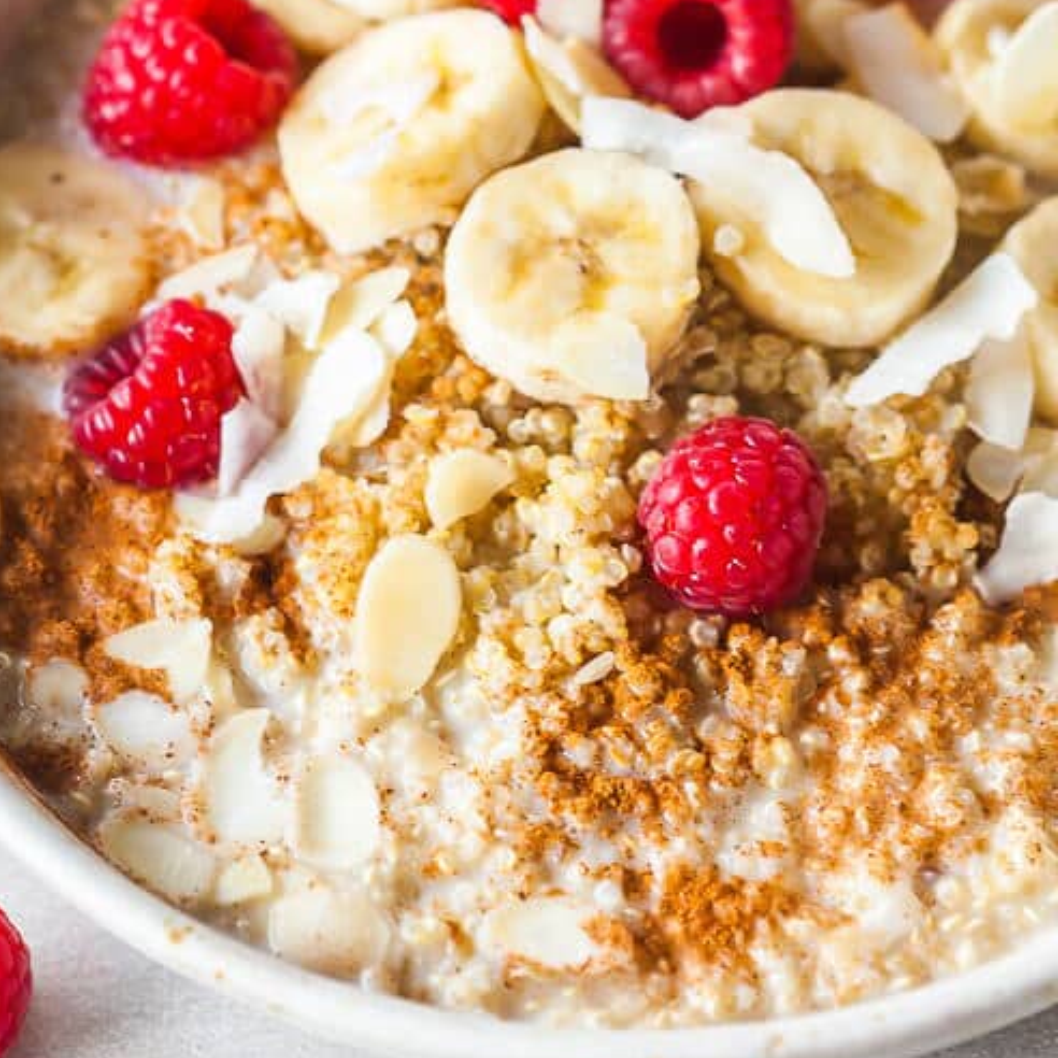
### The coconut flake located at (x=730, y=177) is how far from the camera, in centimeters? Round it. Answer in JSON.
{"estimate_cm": 50}

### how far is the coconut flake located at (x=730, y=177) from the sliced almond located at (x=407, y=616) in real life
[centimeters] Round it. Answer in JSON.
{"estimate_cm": 6}

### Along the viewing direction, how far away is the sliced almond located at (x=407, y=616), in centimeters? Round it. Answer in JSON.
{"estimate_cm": 48}

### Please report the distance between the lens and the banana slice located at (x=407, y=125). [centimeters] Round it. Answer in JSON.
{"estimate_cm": 51}

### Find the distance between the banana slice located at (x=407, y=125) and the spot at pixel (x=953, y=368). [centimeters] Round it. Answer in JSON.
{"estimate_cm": 6}

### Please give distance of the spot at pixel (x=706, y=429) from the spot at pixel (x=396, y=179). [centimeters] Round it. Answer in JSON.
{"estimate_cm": 4}

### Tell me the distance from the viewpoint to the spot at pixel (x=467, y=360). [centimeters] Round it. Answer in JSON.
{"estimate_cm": 50}

